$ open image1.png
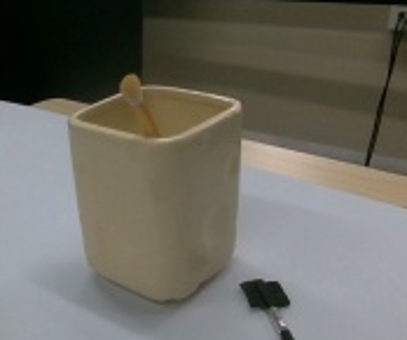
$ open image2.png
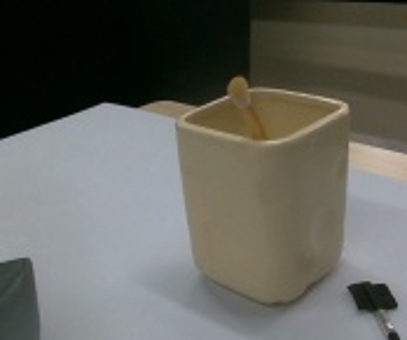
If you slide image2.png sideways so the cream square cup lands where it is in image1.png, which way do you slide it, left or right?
left

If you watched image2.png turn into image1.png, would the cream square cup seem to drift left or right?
left

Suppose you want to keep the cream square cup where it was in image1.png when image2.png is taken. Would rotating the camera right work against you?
no

